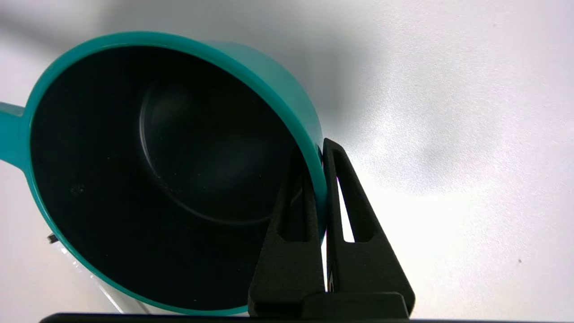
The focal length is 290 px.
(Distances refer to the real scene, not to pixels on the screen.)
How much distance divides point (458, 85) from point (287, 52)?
0.098 m

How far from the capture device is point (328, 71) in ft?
0.537

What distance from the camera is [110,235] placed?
98 mm

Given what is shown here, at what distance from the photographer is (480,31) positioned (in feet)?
0.500

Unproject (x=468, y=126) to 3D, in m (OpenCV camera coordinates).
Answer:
(0.106, -0.022, 0.170)

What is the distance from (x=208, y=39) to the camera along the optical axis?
0.161 metres

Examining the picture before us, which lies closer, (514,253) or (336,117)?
(336,117)

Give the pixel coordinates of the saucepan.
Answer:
[287, 103]

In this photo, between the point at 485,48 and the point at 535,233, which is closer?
the point at 485,48

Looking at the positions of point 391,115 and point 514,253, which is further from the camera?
point 514,253

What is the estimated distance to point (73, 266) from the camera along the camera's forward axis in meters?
0.224

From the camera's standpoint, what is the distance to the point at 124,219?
0.340 feet

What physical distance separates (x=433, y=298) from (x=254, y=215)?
0.575 feet

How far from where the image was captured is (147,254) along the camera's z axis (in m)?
0.103

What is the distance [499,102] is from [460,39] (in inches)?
1.72

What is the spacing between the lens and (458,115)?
0.552ft

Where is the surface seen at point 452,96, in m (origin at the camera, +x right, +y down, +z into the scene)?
(0.093, -0.038, 0.165)

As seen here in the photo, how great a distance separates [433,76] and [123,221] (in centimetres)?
16.7
